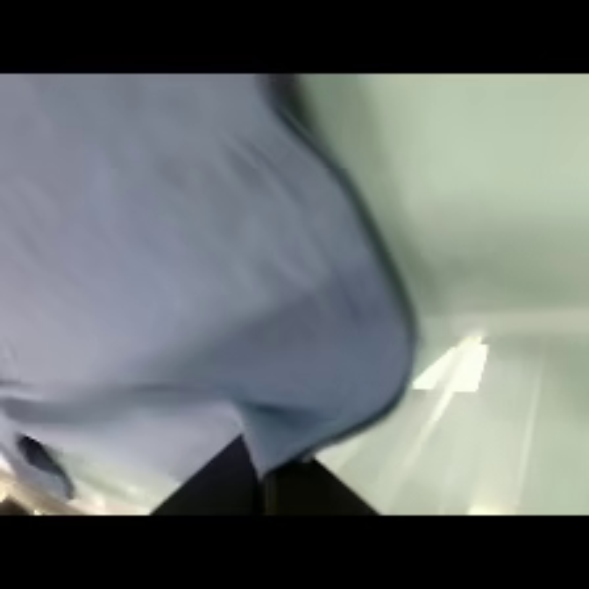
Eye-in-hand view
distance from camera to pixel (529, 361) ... 14.6cm.
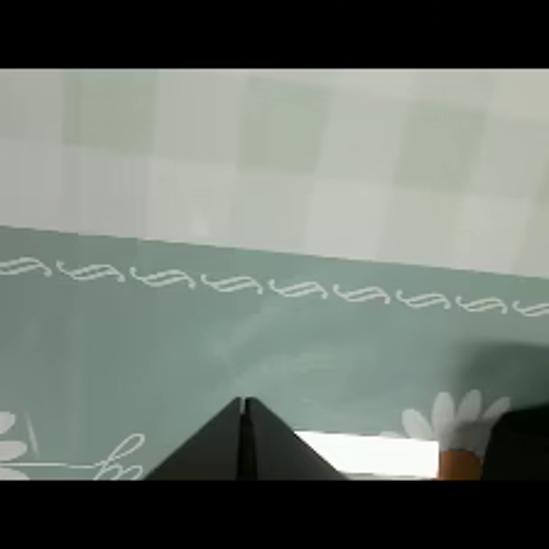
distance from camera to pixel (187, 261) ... 29.3cm.
